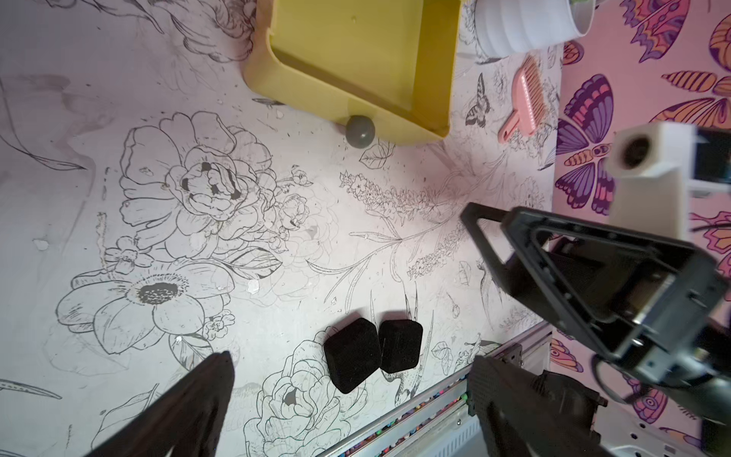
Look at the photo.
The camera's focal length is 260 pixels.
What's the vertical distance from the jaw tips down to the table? The tips are 15.7 centimetres up.
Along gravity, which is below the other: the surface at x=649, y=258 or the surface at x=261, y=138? The surface at x=261, y=138 is lower.
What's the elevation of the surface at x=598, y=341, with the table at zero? Its height is 20.0 centimetres.
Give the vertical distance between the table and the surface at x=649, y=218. It's 20.8 centimetres up.
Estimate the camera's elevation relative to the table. The camera is at 23.1 centimetres.
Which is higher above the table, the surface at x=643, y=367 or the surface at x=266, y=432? The surface at x=643, y=367 is higher.
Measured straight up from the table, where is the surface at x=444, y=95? It's 5.8 centimetres up.
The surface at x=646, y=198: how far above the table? It's 20.6 centimetres up.
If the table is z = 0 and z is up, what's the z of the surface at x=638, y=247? Its height is 21.0 centimetres.
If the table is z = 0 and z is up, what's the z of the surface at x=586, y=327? It's 19.5 centimetres up.
